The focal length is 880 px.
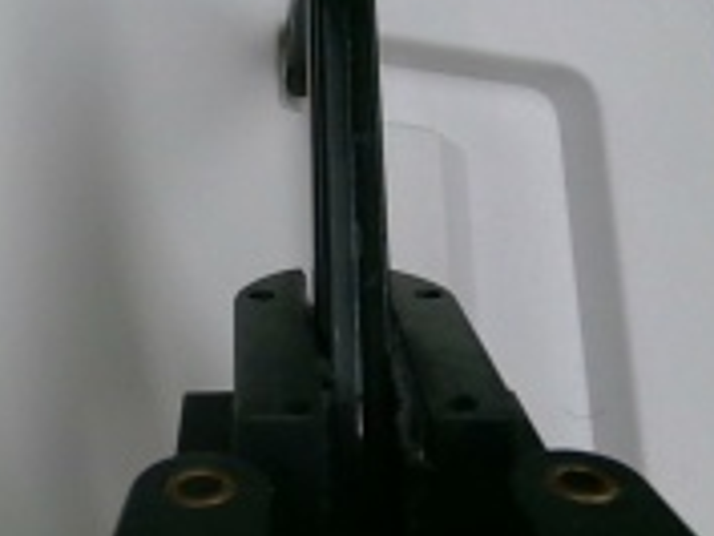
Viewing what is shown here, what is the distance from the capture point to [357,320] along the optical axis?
9.4 cm

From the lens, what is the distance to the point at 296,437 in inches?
3.10

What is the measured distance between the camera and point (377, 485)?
0.286 ft

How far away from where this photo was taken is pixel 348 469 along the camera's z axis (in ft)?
0.287

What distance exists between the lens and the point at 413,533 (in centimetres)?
7.9

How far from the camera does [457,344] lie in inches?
3.66
